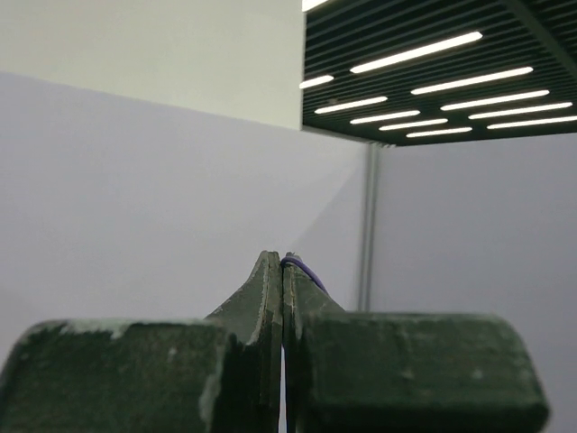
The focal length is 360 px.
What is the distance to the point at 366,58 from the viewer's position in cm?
350.5

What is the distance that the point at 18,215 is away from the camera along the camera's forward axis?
1.797ft

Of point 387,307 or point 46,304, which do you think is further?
point 387,307

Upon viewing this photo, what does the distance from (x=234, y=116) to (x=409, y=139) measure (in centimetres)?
555.6

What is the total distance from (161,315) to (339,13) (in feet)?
9.238

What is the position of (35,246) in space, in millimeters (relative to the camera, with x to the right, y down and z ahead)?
(-407, 45, 562)

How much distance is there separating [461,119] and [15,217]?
5.513m

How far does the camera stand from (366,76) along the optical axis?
3921 mm

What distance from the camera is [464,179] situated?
867 millimetres

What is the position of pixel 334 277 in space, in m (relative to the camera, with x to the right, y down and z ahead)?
(0.127, 0.164, 0.988)

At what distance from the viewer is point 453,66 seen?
3573 mm

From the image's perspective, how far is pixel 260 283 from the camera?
0.106 m

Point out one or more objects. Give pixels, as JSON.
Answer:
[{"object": "cable", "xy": [306, 269]}]

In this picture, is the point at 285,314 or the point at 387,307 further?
the point at 387,307

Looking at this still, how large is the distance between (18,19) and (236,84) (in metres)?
0.418

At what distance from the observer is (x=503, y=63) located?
3.444 m

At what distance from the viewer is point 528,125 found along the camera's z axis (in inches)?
188.99

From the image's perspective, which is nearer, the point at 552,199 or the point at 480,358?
the point at 480,358
